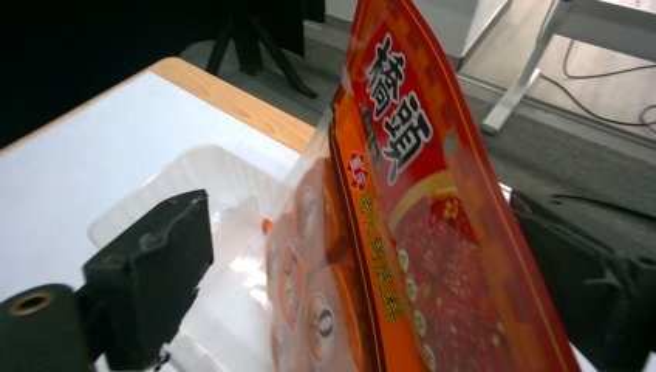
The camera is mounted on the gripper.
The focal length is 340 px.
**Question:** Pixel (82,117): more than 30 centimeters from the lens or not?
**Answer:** Yes.

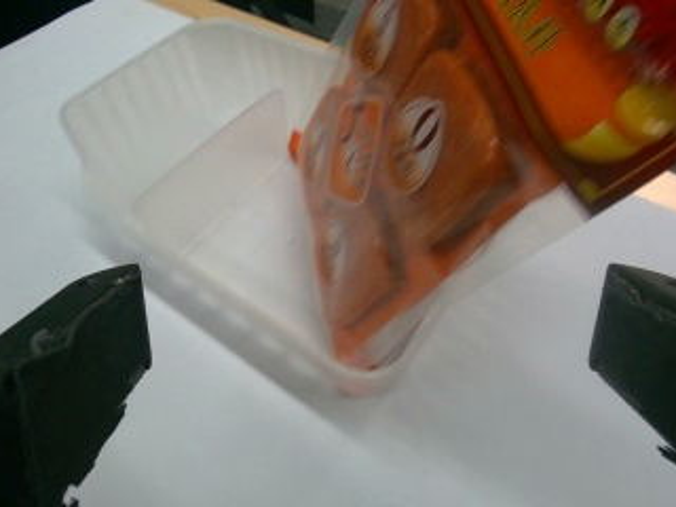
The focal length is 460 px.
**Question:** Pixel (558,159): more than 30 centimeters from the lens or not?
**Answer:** No.

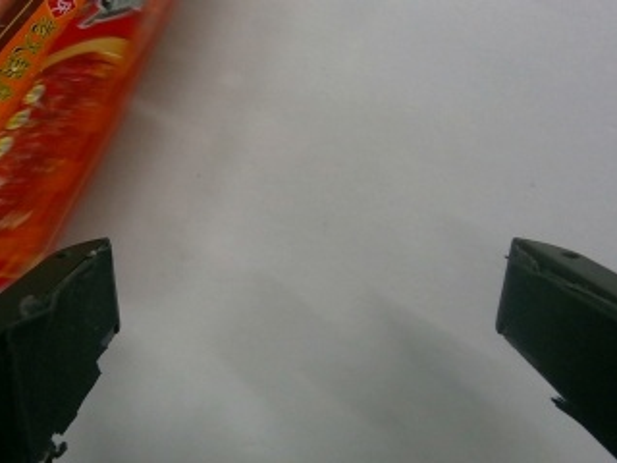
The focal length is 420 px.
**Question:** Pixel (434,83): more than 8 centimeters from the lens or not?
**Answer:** Yes.

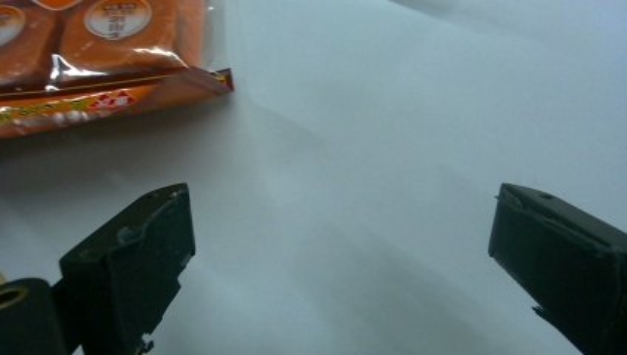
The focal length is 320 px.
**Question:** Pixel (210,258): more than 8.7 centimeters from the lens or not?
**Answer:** Yes.

